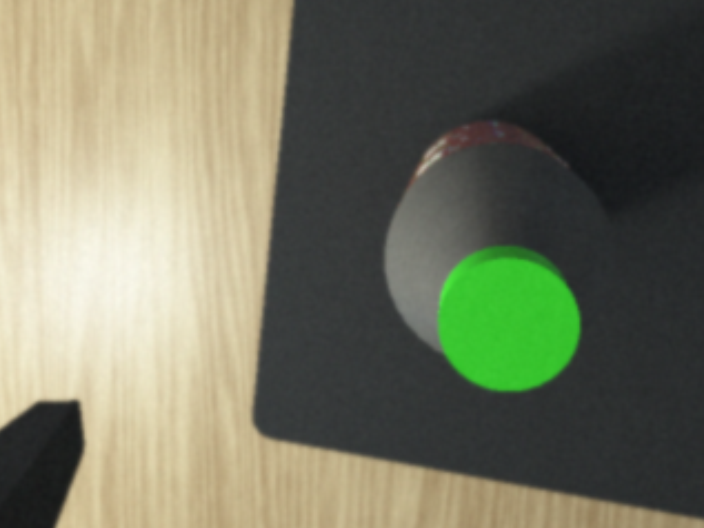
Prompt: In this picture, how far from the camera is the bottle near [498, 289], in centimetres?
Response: 17.4cm.

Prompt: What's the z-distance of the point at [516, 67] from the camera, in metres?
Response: 0.357m.

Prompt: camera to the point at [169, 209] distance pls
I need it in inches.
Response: 15.6in.

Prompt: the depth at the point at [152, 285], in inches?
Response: 16.0in.

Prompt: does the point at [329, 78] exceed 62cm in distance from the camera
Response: No.

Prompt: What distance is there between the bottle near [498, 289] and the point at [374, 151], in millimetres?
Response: 209mm.

